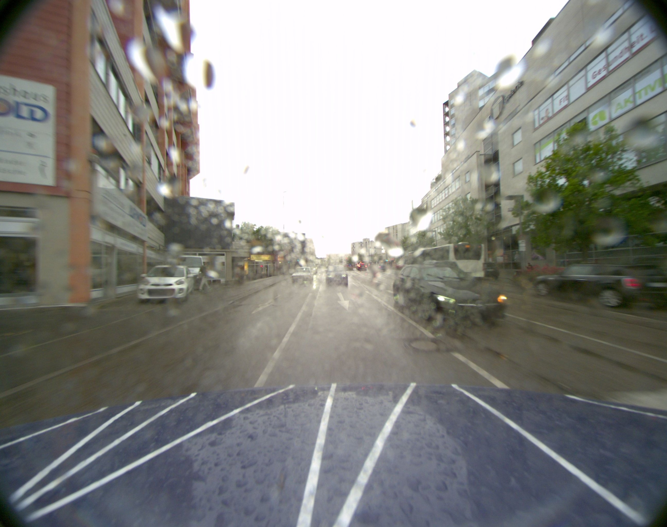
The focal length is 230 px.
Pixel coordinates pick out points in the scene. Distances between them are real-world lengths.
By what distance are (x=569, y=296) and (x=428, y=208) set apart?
5373cm

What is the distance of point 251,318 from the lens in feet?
24.3

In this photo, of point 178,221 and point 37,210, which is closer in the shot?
point 37,210

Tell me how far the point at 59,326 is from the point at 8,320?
1.47m

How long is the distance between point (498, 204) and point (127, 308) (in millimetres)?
41168

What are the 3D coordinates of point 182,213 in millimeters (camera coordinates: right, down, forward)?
(-13540, -4622, 20781)

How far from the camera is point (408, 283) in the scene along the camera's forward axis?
6.83m

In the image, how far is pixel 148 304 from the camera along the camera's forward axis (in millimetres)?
9555

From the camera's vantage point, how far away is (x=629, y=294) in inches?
273

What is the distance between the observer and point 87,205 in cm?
750

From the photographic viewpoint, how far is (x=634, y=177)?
14.2 meters

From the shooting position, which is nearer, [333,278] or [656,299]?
[656,299]

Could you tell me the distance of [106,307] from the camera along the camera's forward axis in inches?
329

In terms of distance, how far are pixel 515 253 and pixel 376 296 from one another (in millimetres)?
29078

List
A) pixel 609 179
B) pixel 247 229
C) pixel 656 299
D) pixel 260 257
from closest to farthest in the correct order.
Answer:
pixel 656 299 < pixel 609 179 < pixel 260 257 < pixel 247 229

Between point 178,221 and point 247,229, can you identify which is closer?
point 178,221

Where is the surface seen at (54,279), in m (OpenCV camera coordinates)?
(-8.28, 0.41, 6.92)

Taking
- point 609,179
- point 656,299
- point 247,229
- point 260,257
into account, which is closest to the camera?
point 656,299

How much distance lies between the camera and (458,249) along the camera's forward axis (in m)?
16.6

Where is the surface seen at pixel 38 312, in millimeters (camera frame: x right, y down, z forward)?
(-8521, 1321, 6729)

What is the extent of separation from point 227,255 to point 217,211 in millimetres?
4215

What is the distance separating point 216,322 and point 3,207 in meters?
6.47

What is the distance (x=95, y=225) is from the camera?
829cm
